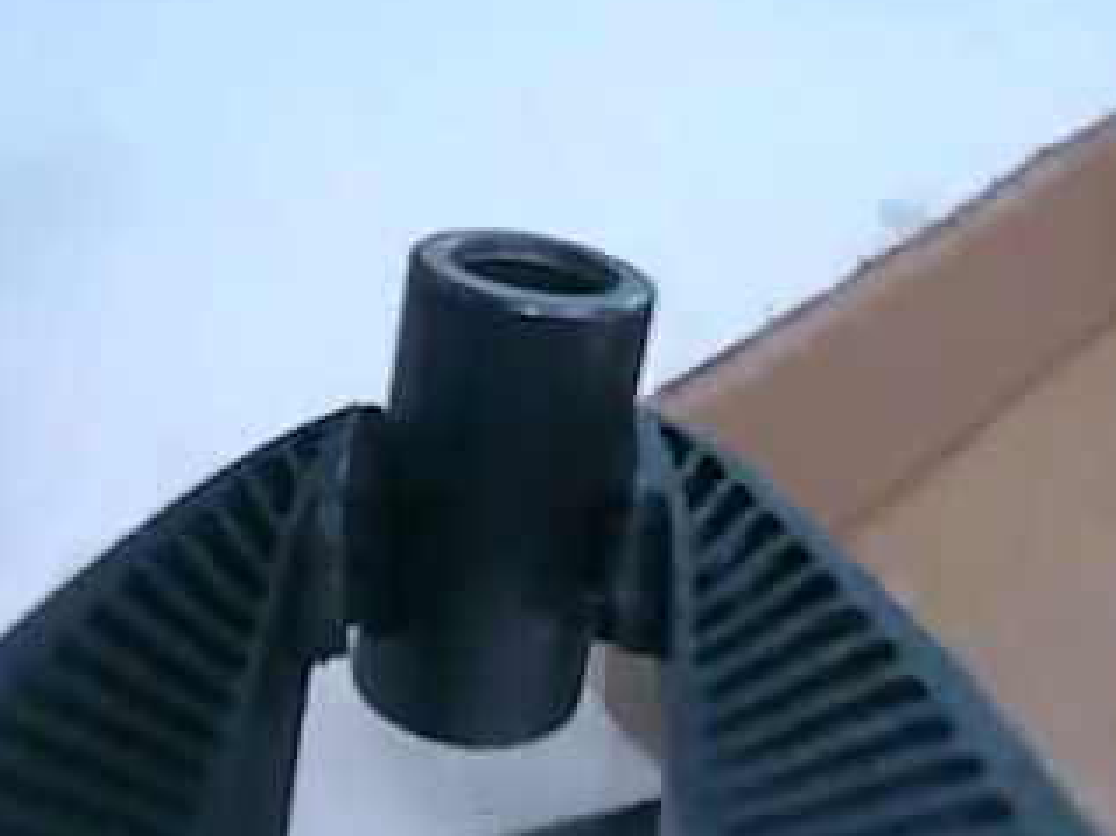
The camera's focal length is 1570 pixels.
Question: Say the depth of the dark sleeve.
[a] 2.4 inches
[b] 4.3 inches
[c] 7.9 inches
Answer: [b]

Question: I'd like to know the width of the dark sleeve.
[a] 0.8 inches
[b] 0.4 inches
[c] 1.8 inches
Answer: [a]

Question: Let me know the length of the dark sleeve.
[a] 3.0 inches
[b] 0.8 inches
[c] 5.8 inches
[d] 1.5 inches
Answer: [d]

